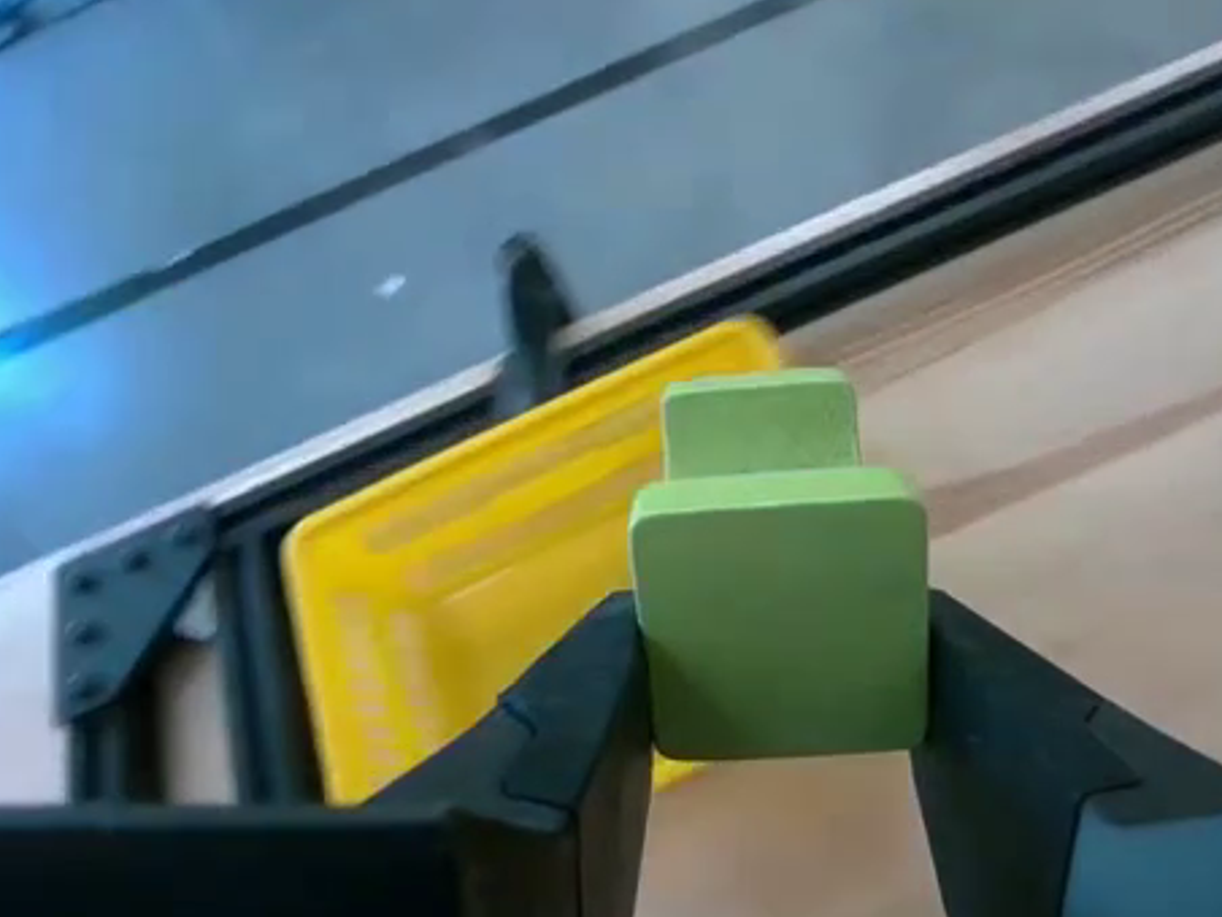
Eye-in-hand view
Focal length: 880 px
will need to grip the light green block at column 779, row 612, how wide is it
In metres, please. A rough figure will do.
I'd estimate 0.03 m.
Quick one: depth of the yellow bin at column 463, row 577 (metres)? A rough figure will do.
Roughly 0.29 m.
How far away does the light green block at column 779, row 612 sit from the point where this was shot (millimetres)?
Approximately 91 mm.
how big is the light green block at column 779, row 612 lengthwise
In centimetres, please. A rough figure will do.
5 cm or so.
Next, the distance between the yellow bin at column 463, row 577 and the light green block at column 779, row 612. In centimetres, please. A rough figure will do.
Looks like 22 cm.
